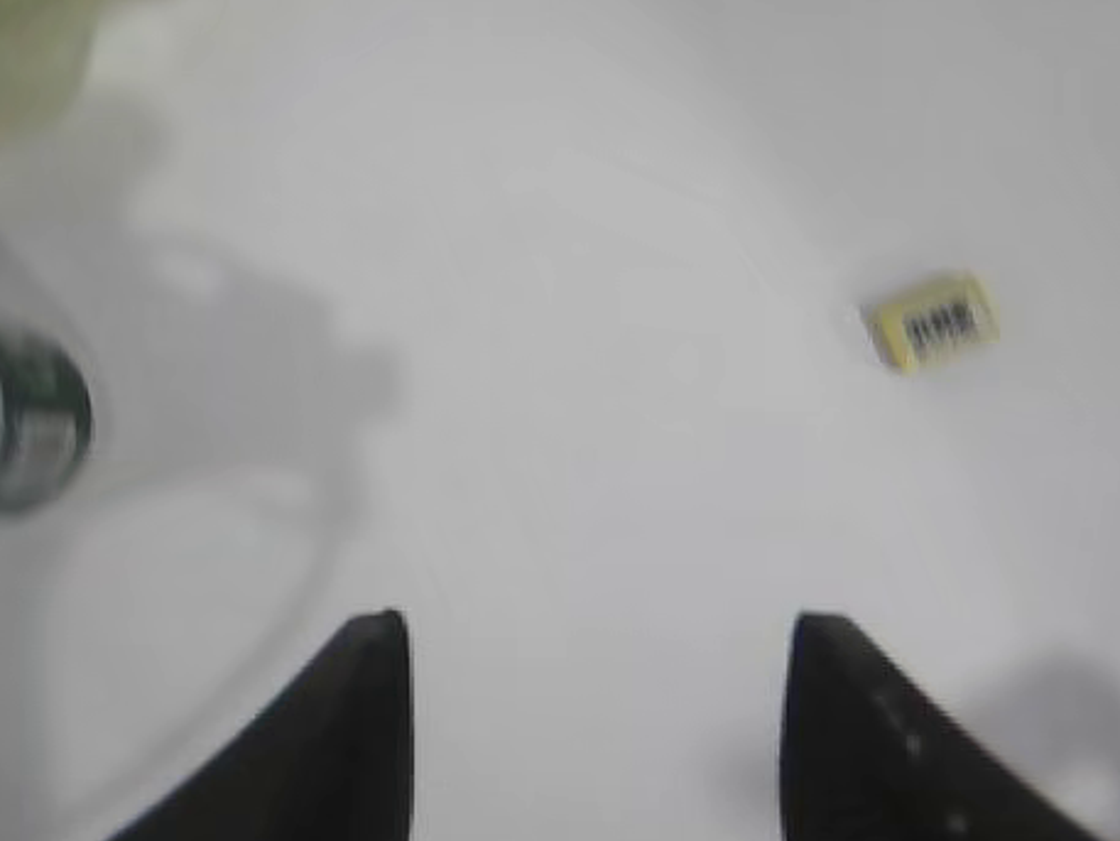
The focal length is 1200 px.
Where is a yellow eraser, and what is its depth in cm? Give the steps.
Pixel: (942, 317)
Edge pixels: (877, 345), (986, 301)
Apparent span = sqrt((986 - 877)**2 + (345 - 301)**2) = 118 px
Real span ~ 3.4 cm
Depth = focal length * real span / apparent span = 1200 * 3.4 / 118 = 34.6 cm
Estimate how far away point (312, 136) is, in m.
0.379
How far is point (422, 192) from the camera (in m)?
0.378
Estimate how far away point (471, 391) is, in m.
0.375
